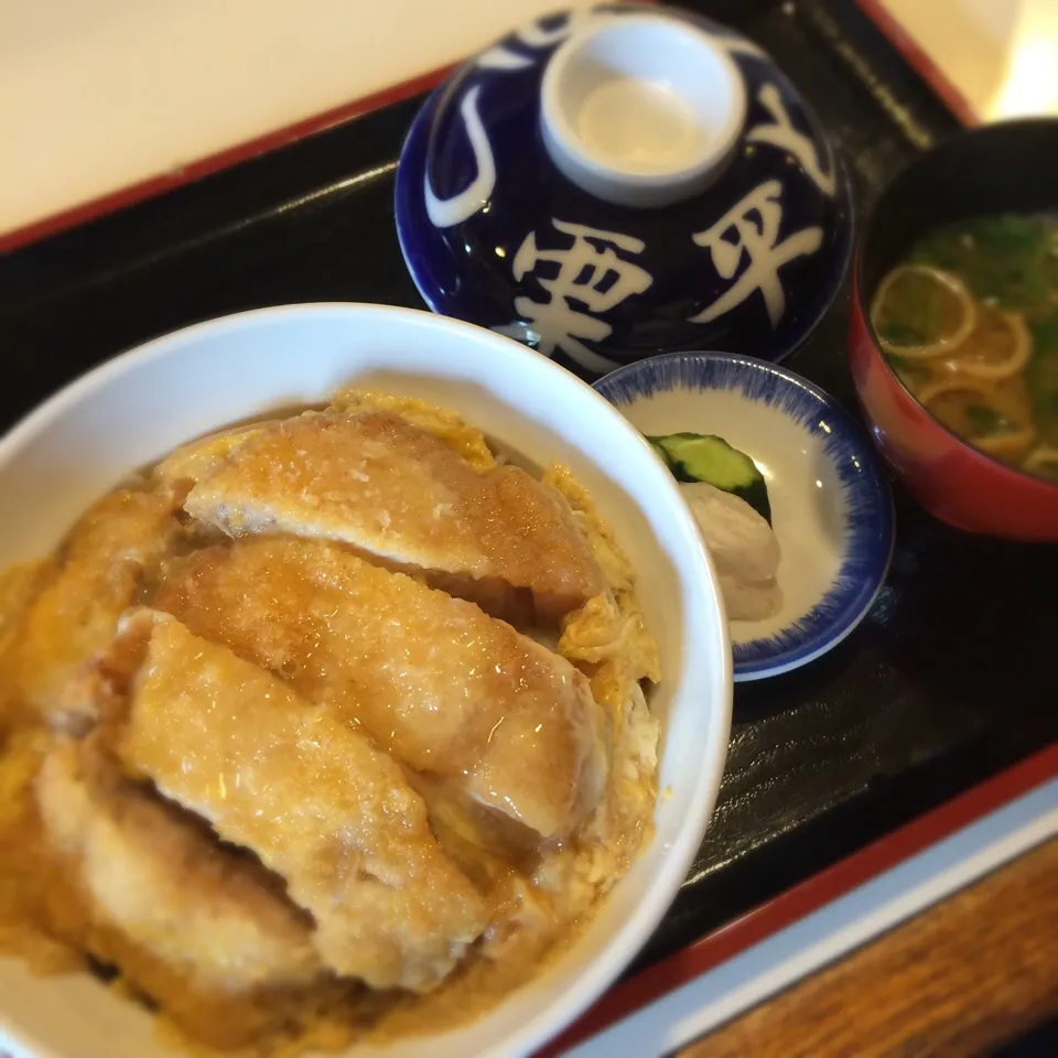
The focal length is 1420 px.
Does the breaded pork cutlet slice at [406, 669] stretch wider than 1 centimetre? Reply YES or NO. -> YES
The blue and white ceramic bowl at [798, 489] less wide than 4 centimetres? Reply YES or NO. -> NO
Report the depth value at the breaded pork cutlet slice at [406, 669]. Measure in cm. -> approx. 27.9 centimetres
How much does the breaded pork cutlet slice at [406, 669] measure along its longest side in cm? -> approx. 9.3 centimetres
